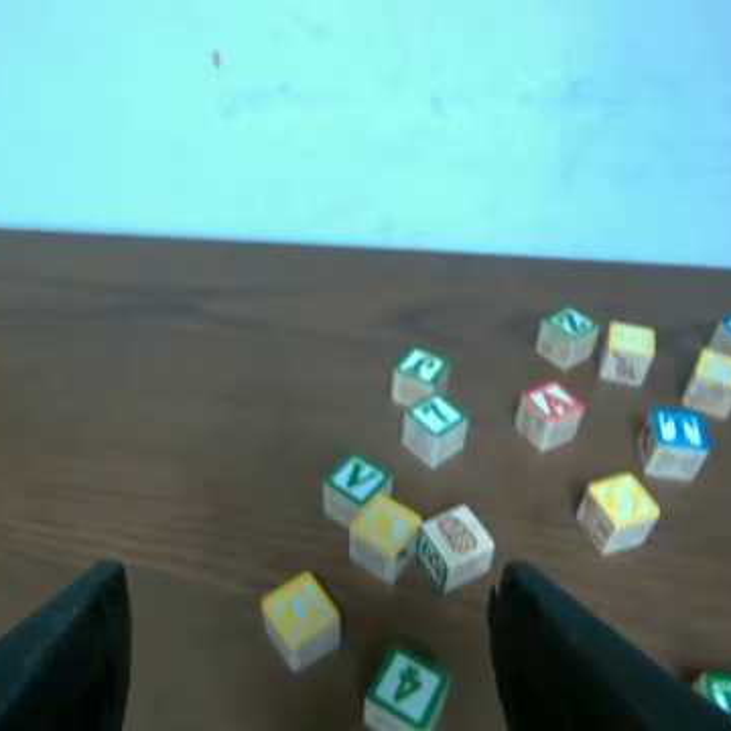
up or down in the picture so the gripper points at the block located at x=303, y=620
down
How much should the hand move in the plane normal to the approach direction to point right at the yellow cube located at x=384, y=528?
right 0.044 meters and down 0.168 meters
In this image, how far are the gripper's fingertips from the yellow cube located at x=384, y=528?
0.277 meters
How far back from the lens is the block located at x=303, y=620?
0.327 meters
